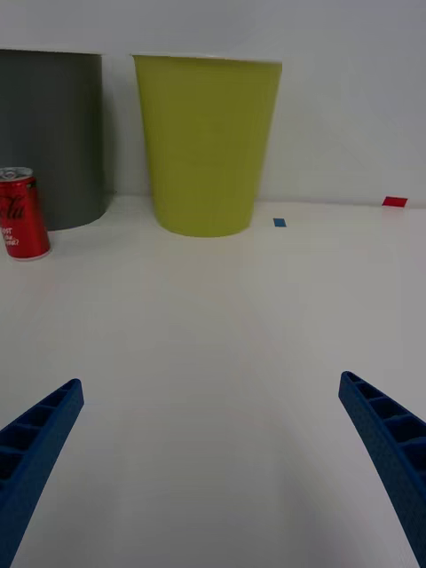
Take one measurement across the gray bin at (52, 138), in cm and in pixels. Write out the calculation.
Actual size ≈ 22.8 cm
Edge pixels: (48, 52), (55, 230)
Size in the image = sqrt((55 - 48)^2 + (230 - 52)^2) = 178 px
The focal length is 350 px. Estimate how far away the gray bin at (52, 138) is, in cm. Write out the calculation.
Depth = focal length * actual size / size in the image = 350 * 22.8 / 178 = 44.8 cm
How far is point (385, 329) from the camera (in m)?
0.360
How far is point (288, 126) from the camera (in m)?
0.608
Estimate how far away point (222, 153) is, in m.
0.457
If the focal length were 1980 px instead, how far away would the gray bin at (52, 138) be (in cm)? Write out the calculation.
Depth = focal length * actual size / size in the image = 1980 * 22.8 / 178 = 253.6 cm
